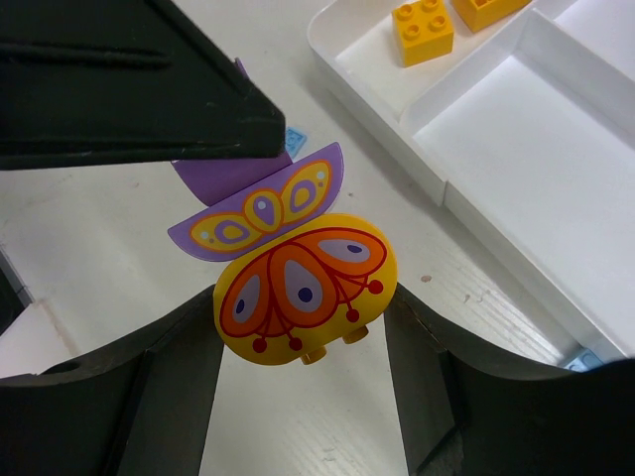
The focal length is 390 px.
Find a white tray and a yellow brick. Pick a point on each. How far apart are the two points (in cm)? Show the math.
White tray: pixel (512, 126), depth ~ 23.3 cm
Yellow brick: pixel (422, 25), depth ~ 24.3 cm
Difference in the image plane ~ 8.4 cm
Depth difference = 24.3 - 23.3 = 1.0 cm
Distance = sqrt(difference in the image plane**2 + depth difference**2) = sqrt(8.4**2 + 1.0**2) = 8.5 cm
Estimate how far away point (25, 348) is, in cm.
28.1
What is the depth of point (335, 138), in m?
0.263
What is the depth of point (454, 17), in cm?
26.0
